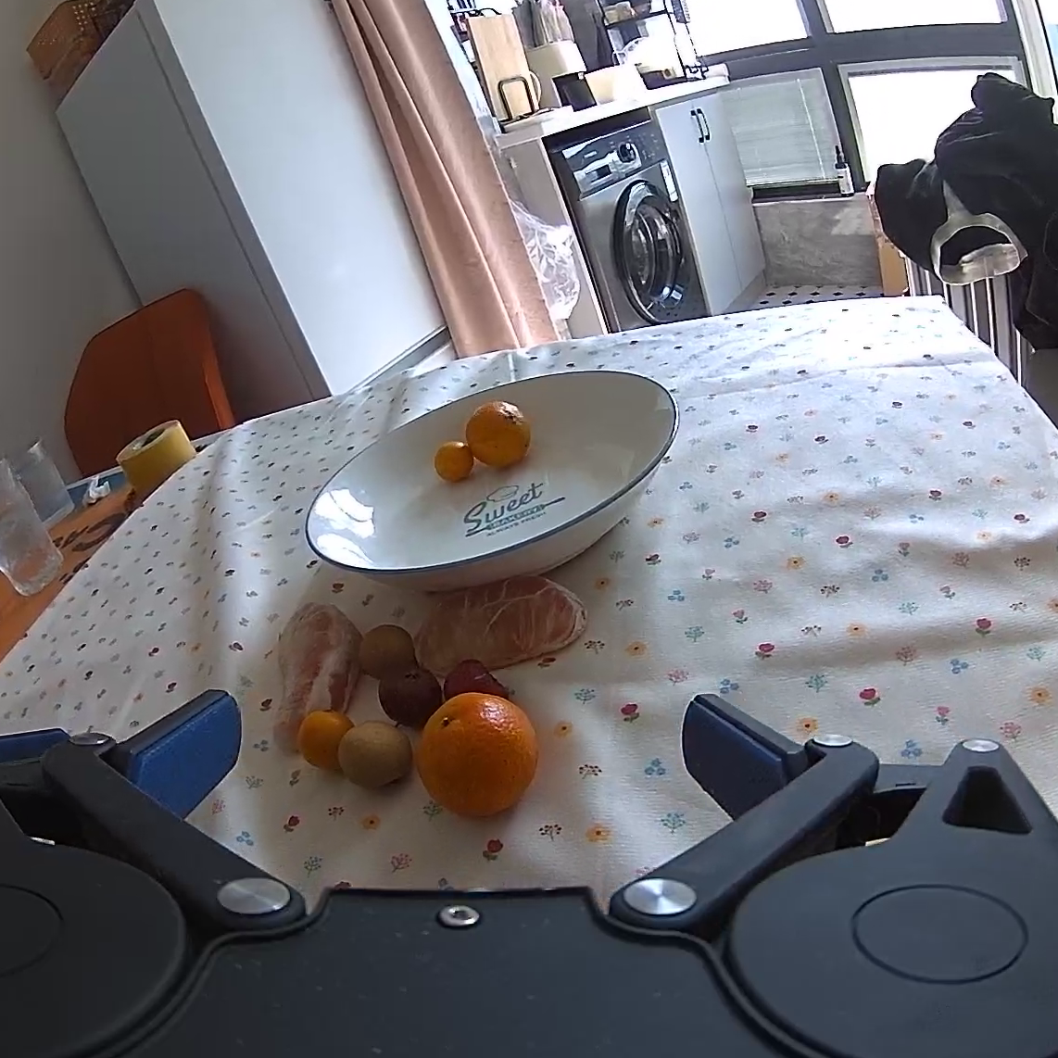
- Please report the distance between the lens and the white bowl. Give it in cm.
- approximately 40.7 centimetres
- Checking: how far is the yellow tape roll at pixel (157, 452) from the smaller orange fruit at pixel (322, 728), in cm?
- approximately 49.6 centimetres
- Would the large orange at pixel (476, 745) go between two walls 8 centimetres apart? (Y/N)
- Y
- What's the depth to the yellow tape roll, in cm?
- approximately 66.0 centimetres
